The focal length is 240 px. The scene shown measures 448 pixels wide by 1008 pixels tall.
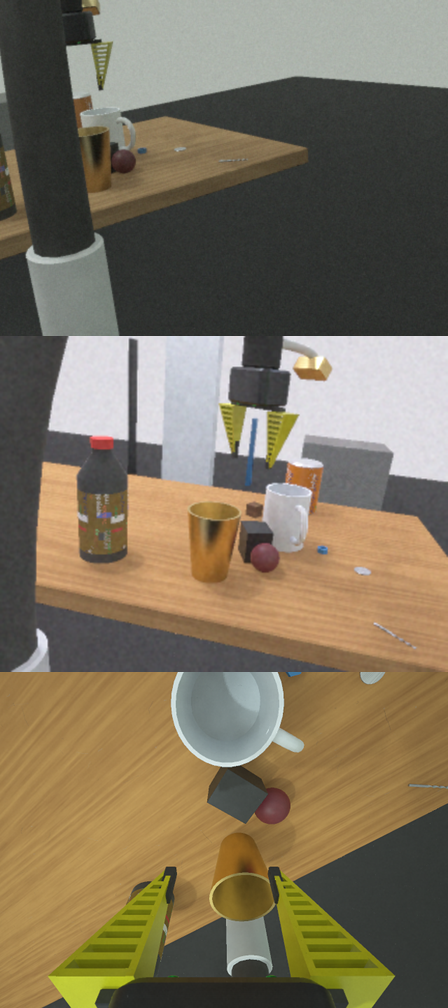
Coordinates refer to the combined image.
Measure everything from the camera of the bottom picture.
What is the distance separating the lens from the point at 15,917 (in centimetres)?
40.9

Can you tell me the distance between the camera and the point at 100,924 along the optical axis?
421 millimetres

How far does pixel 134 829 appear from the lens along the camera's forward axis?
319mm

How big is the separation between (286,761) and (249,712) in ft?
0.222

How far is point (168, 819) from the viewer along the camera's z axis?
311 mm

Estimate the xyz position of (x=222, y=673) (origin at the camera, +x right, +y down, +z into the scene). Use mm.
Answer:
(-1, -158, 225)

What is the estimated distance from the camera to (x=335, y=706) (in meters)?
0.243

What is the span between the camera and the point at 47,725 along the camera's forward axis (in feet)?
0.822

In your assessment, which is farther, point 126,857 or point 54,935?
point 54,935

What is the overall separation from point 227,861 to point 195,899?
15.7cm

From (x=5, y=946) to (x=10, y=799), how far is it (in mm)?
334

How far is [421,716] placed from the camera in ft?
0.816

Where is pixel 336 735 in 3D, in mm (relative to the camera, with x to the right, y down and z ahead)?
(122, -113, 258)

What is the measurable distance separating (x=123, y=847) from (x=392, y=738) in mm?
356

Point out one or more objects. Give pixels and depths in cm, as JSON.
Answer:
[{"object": "block", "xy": [237, 792], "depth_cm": 23.9}, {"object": "ball", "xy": [273, 807], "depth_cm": 25.8}, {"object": "cup", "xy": [240, 889], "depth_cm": 30.6}, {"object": "mug", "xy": [229, 715], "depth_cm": 24.3}]

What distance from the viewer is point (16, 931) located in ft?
1.409

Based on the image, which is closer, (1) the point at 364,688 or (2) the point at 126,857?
(1) the point at 364,688

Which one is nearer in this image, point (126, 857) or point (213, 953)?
point (126, 857)
